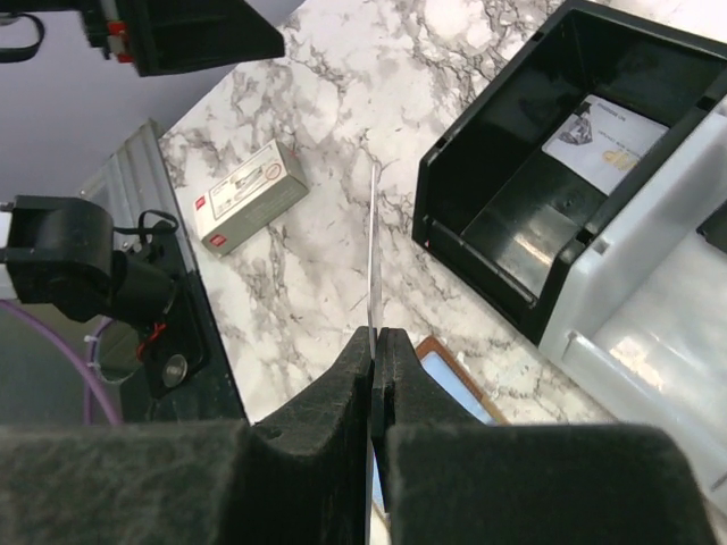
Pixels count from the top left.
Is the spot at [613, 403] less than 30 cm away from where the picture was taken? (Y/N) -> Y.
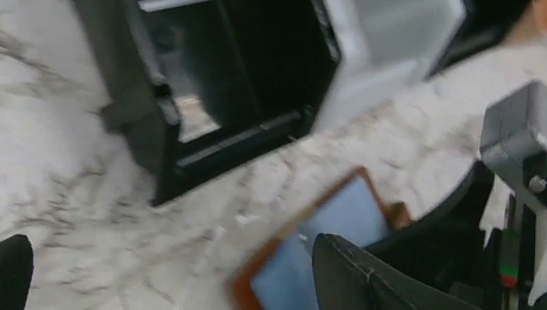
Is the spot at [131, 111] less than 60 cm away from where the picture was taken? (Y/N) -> Y.
